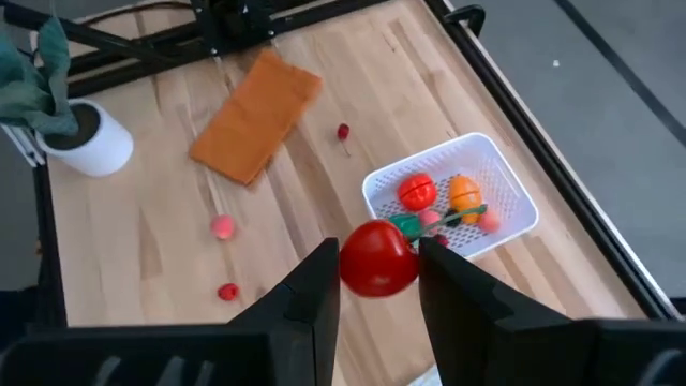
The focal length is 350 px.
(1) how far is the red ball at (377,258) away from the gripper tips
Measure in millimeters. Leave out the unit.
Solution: 12
